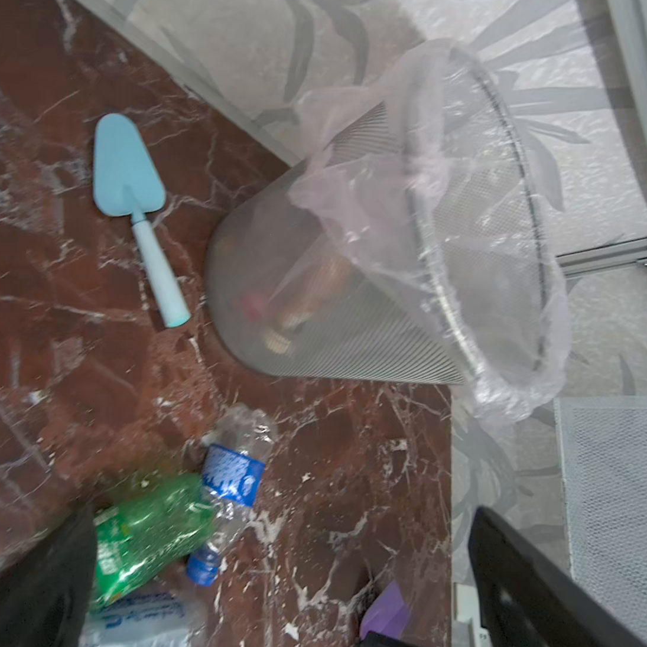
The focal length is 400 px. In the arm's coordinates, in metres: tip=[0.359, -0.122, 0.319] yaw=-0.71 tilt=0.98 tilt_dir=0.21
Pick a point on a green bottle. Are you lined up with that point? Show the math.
Green bottle: pixel (160, 525)
Going straight down, the gripper lands at: (12, 455)
Error right in the picture ≈ 0.101 m
Error up in the picture ≈ -0.053 m
Picture right, in the arm's axes = (cos(yaw), sin(yaw)) = (cos(-0.71), sin(-0.71)) = (0.758, -0.652)
Picture up, in the arm's axes = (-sin(yaw), cos(yaw)) = (0.652, 0.758)
Move = error right × picture right + error up × picture up = 0.101 × (0.758, -0.652) + (-0.053) × (0.652, 0.758) = (0.042, -0.106) m
Goal = tip + move = (0.359, -0.122) + (0.042, -0.106) = (0.401, -0.228) m
Distance to move = √(0.042² + (-0.106)²) = 0.114 m
Lined up (within 0.02 m)? 0.114 ≥ 0.02, so no
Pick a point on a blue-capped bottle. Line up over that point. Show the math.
Blue-capped bottle: pixel (243, 432)
Going straight down, the gripper lands at: (12, 455)
Error right in the picture ≈ 0.196 m
Error up in the picture ≈ 0.013 m
Picture right, in the arm's axes = (cos(yaw), sin(yaw)) = (cos(-0.71), sin(-0.71)) = (0.758, -0.652)
Picture up, in the arm's axes = (-sin(yaw), cos(yaw)) = (0.652, 0.758)
Move = error right × picture right + error up × picture up = 0.196 × (0.758, -0.652) + 0.013 × (0.652, 0.758) = (0.157, -0.118) m
Goal = tip + move = (0.359, -0.122) + (0.157, -0.118) = (0.516, -0.240) m
Distance to move = √(0.157² + (-0.118)²) = 0.196 m
Lined up before moving (within 0.02 m)? 0.196 ≥ 0.02, so no
